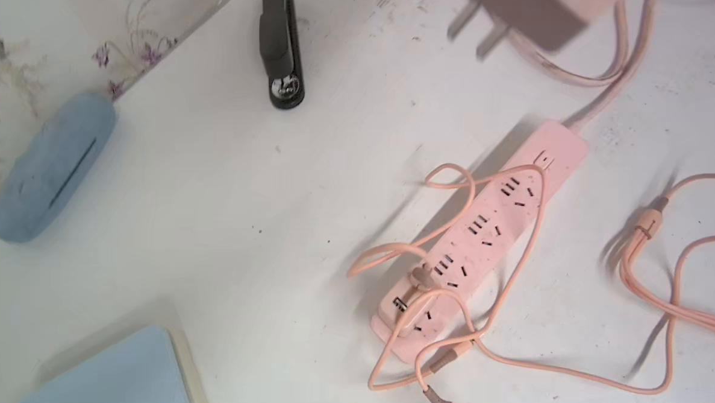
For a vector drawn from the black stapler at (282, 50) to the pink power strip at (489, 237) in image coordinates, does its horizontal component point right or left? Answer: right
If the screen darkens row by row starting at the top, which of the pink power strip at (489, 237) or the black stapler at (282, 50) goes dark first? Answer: the black stapler
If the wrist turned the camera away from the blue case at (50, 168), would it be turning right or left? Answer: right
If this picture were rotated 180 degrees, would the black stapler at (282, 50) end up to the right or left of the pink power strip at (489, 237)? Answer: right
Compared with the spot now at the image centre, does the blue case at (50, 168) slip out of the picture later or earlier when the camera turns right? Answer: earlier
